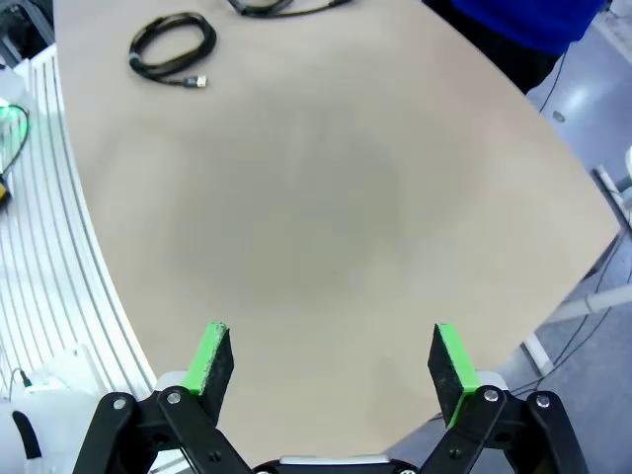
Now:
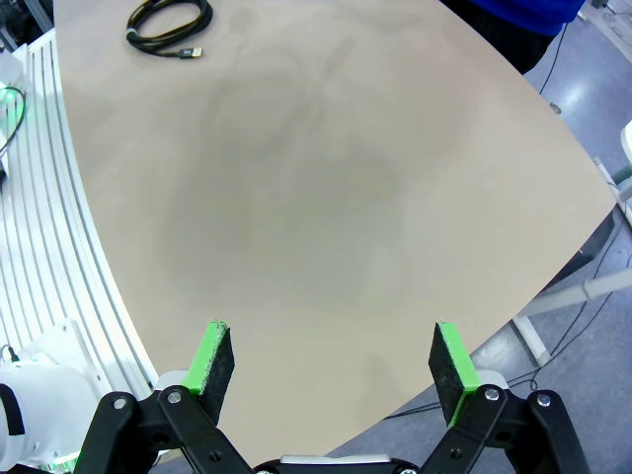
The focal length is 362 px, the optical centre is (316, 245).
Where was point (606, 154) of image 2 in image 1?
[610, 161]
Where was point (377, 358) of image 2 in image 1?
[382, 392]
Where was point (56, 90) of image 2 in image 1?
[59, 109]
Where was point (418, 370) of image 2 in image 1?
[421, 402]
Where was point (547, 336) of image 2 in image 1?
[550, 345]
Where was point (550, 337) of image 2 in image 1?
[553, 346]
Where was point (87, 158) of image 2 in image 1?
[94, 190]
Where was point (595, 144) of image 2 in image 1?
[599, 152]
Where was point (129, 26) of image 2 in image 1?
[132, 50]
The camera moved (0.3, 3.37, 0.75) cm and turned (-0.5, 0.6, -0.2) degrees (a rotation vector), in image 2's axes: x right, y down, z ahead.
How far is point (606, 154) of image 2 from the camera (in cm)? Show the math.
Same point in image 1: (610, 161)
Lens distortion: too large to triangulate
Estimated depth ≈ 145.9 cm
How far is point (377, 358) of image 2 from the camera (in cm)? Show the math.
Same point in image 1: (382, 392)
Lens distortion: too large to triangulate
Estimated depth ≈ 31.8 cm
